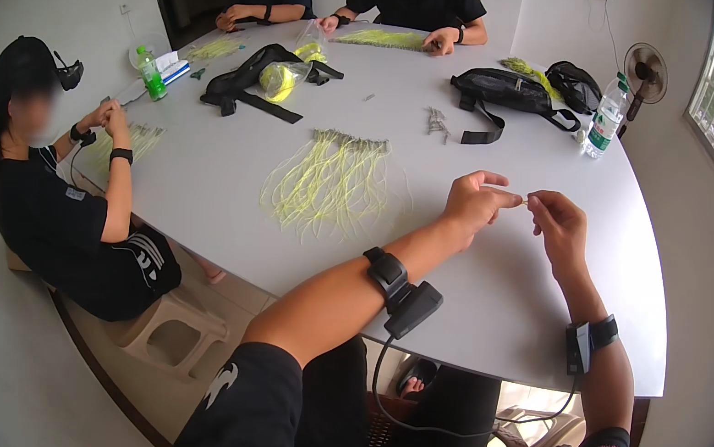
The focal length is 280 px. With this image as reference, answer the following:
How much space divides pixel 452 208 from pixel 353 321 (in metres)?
0.188

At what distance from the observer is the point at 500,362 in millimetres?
296

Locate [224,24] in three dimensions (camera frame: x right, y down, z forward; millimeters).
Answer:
(-667, -1010, 1048)

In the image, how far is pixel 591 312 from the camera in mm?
262

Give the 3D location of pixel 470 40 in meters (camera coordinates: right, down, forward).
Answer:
(0.418, -0.663, 0.805)

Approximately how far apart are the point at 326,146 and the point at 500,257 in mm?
358

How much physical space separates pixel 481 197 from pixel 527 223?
0.133 m

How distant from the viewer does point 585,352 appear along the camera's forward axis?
234mm

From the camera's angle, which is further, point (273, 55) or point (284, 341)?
point (273, 55)

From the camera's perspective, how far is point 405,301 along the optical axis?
11.66 inches

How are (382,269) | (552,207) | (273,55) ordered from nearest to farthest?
(382,269) < (552,207) < (273,55)

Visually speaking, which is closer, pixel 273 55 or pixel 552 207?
pixel 552 207

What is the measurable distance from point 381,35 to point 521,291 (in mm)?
964

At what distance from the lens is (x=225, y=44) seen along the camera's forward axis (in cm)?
96.2

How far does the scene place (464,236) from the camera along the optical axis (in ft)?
1.114

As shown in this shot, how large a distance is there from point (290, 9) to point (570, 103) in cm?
123.6

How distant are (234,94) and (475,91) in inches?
24.05

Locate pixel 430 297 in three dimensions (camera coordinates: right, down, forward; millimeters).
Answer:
(81, 81, 294)

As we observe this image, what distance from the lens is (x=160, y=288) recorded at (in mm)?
654

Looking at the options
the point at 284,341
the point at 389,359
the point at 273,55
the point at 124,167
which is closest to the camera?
the point at 284,341

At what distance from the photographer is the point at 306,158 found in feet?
1.625

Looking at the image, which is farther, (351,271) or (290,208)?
(290,208)

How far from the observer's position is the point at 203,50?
959 millimetres
